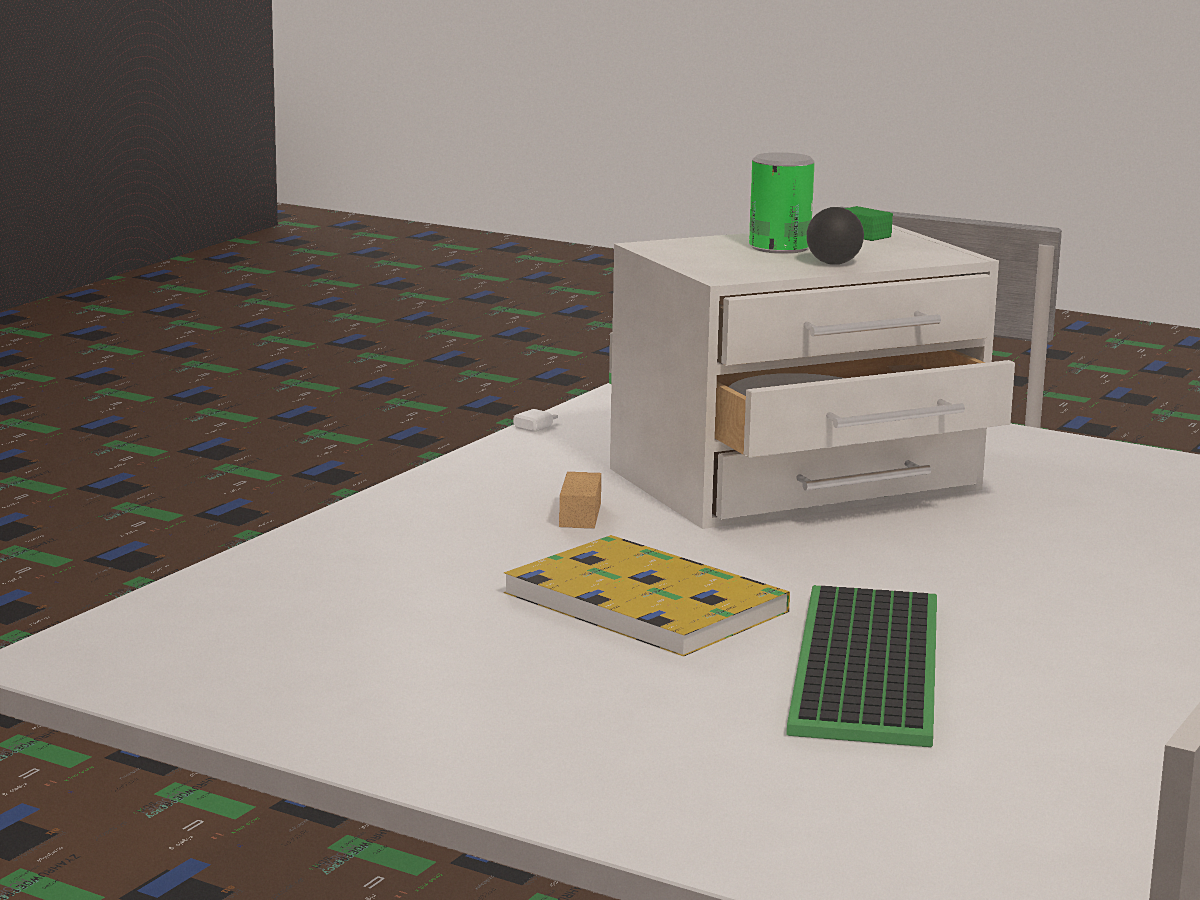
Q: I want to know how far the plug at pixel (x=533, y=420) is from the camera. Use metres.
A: Around 2.85 m
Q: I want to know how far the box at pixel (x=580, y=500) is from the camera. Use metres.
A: Around 2.48 m
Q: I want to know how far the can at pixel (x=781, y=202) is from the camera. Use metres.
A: Around 2.57 m
